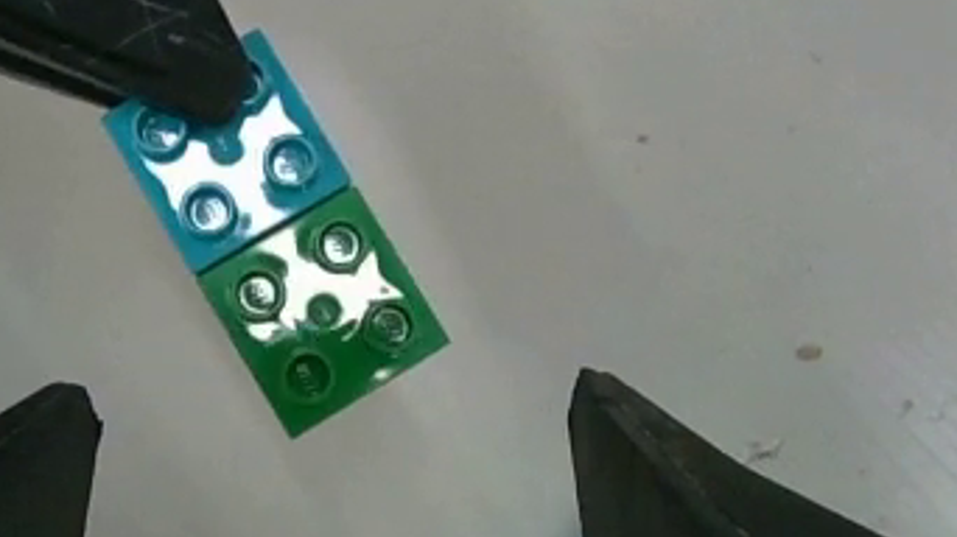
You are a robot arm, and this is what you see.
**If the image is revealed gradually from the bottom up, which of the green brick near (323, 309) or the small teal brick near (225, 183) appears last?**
the small teal brick

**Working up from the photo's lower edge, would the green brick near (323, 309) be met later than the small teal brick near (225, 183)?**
no

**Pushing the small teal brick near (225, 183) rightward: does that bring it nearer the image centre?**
yes

